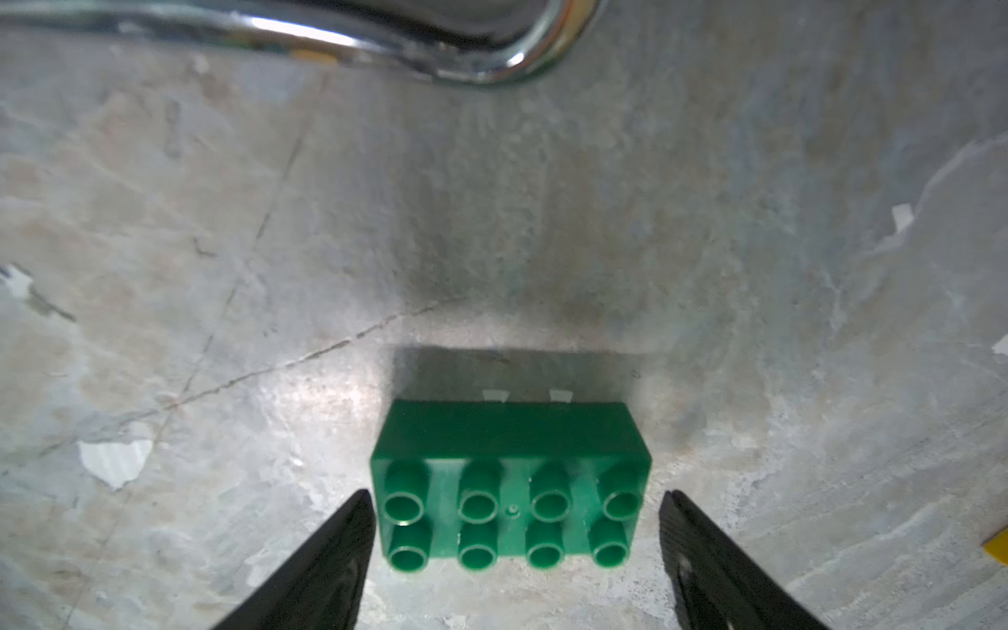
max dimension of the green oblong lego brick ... 6.1cm
